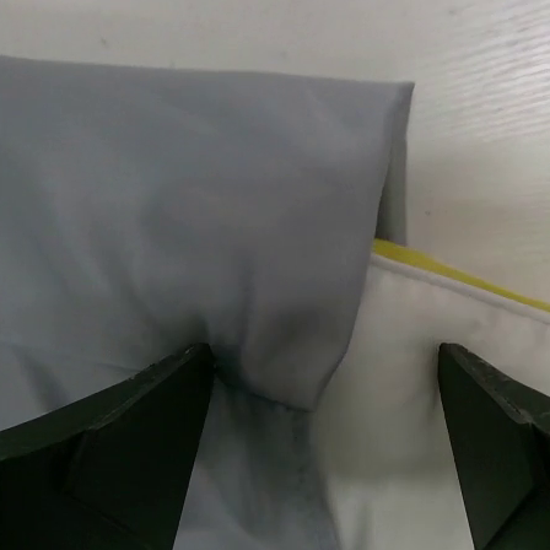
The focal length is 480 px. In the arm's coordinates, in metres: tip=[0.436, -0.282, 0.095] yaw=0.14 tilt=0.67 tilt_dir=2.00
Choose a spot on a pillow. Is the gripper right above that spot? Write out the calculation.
Pillow: pixel (404, 356)
Going straight down, the gripper lands at: (324, 348)
Offset right in the picture ≈ 0.025 m
Offset up in the picture ≈ -0.002 m
Picture right, in the arm's axes = (cos(yaw), sin(yaw)) = (cos(0.14), sin(0.14)) = (0.990, 0.140)
Picture up, in the arm's axes = (-sin(yaw), cos(yaw)) = (-0.140, 0.990)
Move = offset right × picture right + offset up × picture up = 0.025 × (0.990, 0.140) + (-0.002) × (-0.140, 0.990) = (0.025, 0.002) m
Target = tip + move = (0.436, -0.282) + (0.025, 0.002) = (0.461, -0.280) m
Distance to move = √(0.025² + 0.002²) = 0.025 m
Lined up (within 0.02 m)? 0.025 ≥ 0.02, so no
